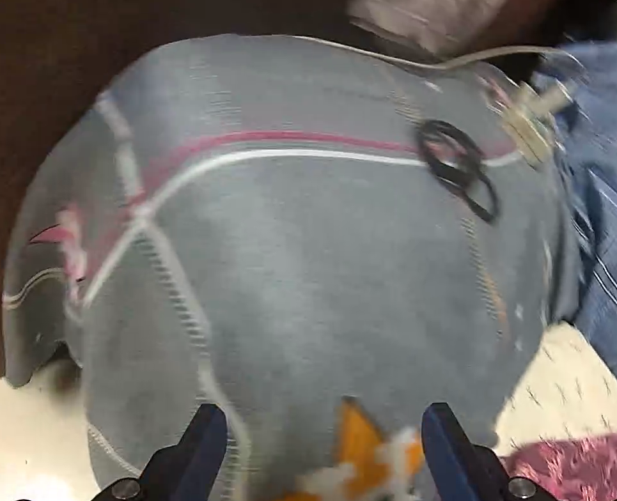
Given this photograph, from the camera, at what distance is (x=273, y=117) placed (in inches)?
7.46

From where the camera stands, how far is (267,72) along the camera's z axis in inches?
8.13

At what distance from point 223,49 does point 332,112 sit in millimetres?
75

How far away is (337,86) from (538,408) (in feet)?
1.06

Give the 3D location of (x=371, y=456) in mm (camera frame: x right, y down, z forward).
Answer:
(28, 91, 155)

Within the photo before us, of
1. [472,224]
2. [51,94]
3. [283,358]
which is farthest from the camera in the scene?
[472,224]

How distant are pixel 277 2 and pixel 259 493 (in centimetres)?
27.8

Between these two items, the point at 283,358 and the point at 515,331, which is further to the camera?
the point at 515,331

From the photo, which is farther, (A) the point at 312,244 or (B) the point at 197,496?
(A) the point at 312,244

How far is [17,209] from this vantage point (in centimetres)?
23.1

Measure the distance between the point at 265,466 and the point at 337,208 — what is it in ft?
0.39

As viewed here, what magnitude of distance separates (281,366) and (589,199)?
0.47m

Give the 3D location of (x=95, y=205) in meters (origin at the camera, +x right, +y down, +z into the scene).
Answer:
(-0.125, -0.030, 0.207)

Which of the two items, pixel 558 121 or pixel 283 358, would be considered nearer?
pixel 283 358

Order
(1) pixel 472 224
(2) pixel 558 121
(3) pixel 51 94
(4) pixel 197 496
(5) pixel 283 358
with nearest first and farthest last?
(4) pixel 197 496 < (5) pixel 283 358 < (3) pixel 51 94 < (1) pixel 472 224 < (2) pixel 558 121

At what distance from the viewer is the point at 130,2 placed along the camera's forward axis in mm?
172

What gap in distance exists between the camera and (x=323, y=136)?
0.20m

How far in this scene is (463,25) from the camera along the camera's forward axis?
29.4cm

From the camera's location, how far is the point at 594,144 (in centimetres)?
42.1

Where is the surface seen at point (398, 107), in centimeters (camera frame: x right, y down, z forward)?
(5.9, -9.9, 25.0)

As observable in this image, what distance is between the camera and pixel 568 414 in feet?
1.02

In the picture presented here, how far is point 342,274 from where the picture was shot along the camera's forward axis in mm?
170

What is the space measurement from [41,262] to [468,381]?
1.117ft
